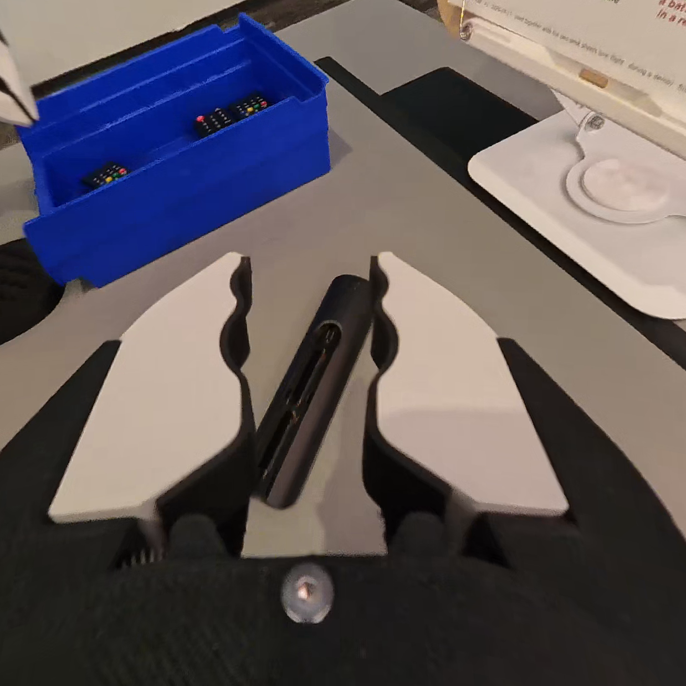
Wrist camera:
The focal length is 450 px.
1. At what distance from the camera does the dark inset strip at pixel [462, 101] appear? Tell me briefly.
From the lens, the dark inset strip at pixel [462, 101] is about 47.7 cm away.
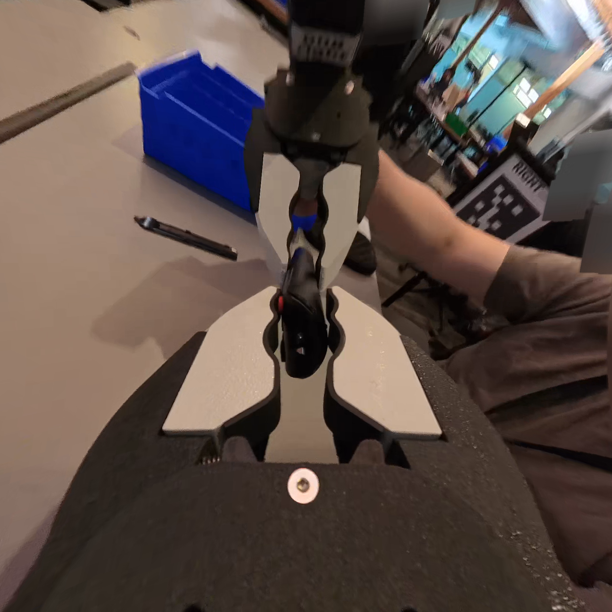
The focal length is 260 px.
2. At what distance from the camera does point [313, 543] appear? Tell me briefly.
From the lens, point [313, 543] is about 4.2 cm away.
